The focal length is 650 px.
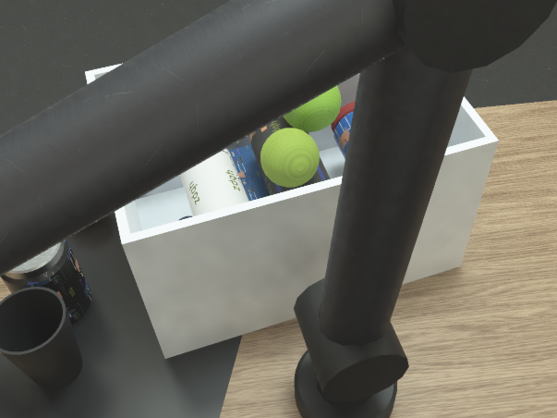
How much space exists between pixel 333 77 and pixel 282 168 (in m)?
0.350

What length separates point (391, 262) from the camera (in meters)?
0.475

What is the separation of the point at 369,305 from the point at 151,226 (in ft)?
1.425

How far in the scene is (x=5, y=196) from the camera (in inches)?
12.66

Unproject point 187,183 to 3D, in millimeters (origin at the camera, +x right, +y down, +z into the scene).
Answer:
(-104, -29, 738)

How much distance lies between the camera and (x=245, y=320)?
2.436 ft

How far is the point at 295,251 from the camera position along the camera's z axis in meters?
0.673

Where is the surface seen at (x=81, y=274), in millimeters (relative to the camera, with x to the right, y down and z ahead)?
(-232, 77, 769)

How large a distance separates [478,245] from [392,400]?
26.3cm

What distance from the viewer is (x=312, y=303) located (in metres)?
0.604

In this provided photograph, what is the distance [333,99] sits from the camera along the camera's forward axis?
2.397ft

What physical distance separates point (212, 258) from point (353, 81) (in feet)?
1.180

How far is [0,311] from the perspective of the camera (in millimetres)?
681

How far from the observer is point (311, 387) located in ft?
2.238

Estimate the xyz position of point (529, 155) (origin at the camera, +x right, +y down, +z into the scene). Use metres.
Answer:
(0.366, -0.077, 0.931)

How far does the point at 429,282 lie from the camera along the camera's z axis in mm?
800
